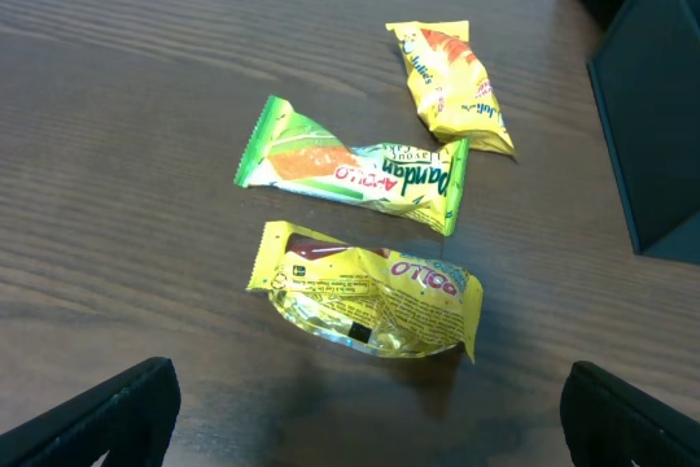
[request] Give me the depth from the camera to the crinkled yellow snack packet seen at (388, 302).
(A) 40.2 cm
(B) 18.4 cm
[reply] B
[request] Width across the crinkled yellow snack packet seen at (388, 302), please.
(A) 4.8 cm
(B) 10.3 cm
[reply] A
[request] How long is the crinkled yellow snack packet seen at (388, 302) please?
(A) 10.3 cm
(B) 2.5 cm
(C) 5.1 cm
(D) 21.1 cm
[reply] A
